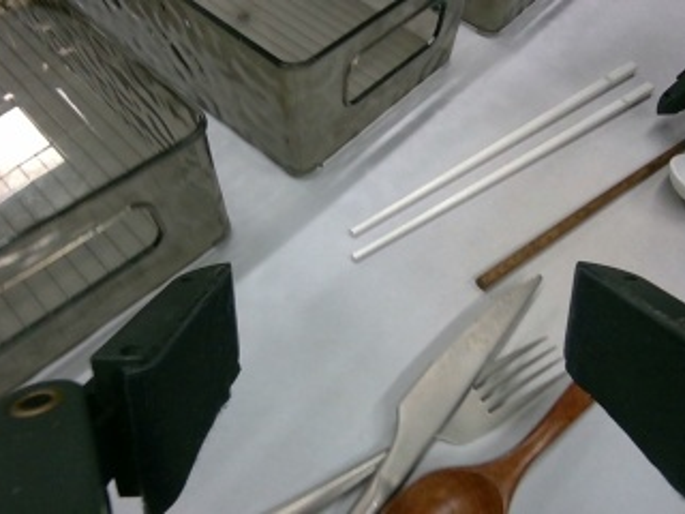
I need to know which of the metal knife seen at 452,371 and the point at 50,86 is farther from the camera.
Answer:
The point at 50,86
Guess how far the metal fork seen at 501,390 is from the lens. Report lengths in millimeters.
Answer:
~208 mm
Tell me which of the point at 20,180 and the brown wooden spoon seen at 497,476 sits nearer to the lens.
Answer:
The brown wooden spoon seen at 497,476
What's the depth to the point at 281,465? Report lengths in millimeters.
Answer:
~192 mm
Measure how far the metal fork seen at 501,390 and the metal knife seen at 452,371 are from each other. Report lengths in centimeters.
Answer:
~2.6 cm
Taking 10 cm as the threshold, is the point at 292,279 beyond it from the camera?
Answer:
Yes
